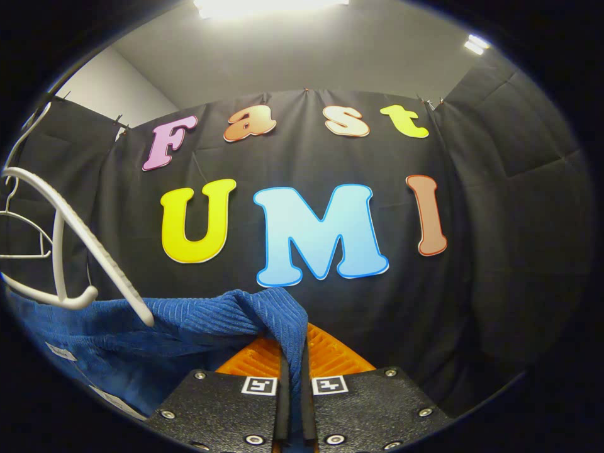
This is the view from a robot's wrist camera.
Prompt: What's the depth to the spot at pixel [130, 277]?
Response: 20.1 inches or so.

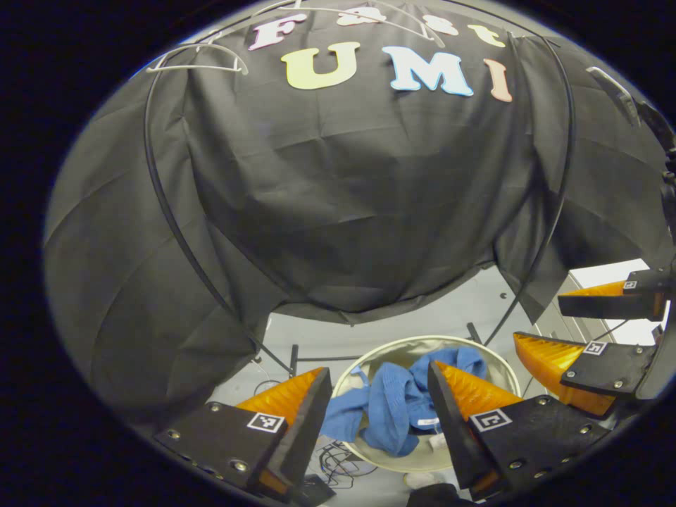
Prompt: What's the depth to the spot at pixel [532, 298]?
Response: 33.8 inches or so.

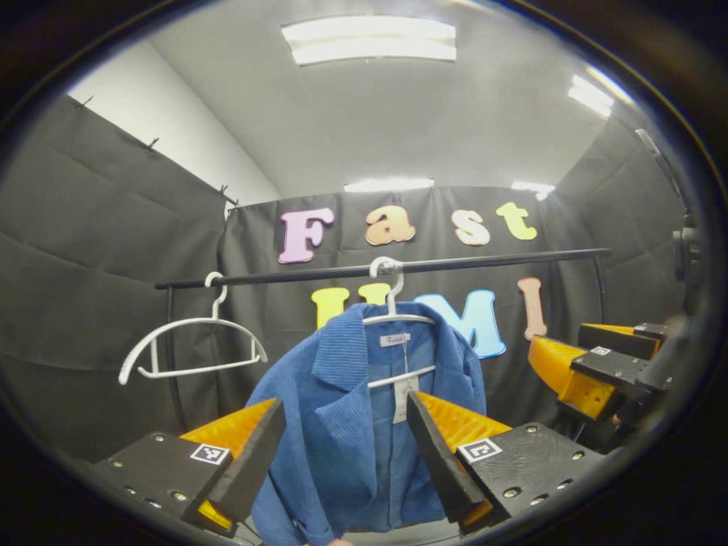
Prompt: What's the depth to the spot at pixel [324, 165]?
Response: 96.2 inches or so.

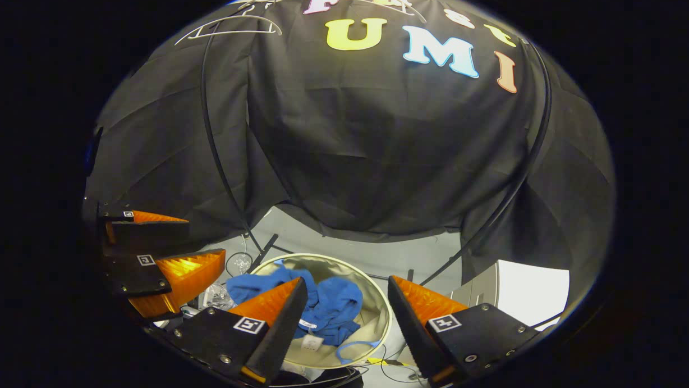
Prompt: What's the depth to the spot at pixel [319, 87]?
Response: 23.6 inches or so.

